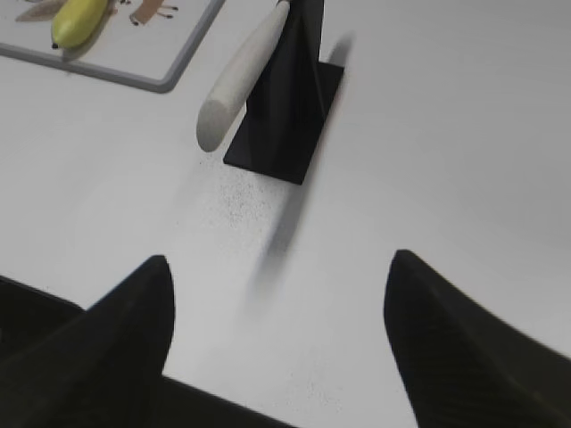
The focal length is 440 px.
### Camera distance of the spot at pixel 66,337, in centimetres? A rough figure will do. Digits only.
8

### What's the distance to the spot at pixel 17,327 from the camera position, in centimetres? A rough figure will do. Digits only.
33

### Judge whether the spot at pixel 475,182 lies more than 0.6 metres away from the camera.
No

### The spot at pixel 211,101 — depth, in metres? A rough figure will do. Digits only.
0.25

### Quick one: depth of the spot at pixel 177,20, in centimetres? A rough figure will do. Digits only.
51

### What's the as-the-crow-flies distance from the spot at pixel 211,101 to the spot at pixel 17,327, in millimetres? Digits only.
233

